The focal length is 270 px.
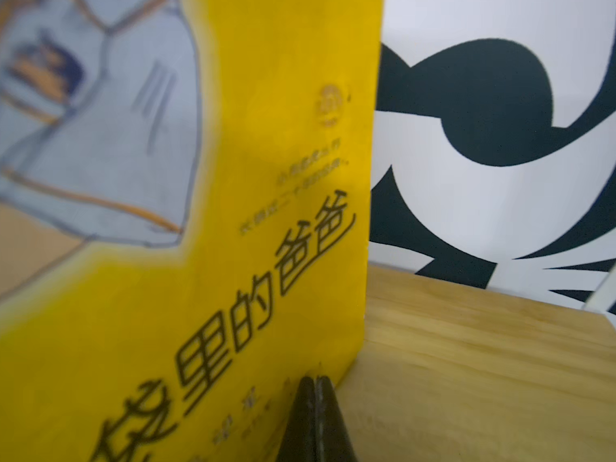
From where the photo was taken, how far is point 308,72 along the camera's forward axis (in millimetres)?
72

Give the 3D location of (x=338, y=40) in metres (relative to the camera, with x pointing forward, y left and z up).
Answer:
(0.078, -0.009, 0.051)

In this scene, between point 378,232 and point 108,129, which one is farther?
point 378,232

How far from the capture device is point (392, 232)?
10.72 inches

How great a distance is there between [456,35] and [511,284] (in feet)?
0.711

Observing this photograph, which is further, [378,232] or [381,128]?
[378,232]

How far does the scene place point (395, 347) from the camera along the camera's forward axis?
13.5 centimetres

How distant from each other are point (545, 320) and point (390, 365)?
0.104m

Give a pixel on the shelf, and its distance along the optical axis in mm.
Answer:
[495,367], 128 mm

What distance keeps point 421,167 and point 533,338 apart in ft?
0.472

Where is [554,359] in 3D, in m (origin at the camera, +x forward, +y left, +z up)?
(0.132, -0.126, -0.061)

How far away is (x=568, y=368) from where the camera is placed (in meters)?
0.128

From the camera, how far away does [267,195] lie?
72mm

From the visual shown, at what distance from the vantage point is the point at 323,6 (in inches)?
2.81

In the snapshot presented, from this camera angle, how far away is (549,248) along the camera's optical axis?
9.25 inches

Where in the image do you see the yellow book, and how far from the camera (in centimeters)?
(243, 241), 6.9 centimeters

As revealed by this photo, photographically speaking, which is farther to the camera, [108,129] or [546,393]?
[546,393]

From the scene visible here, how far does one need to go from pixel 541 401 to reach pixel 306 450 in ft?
0.389

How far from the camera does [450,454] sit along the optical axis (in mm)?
100
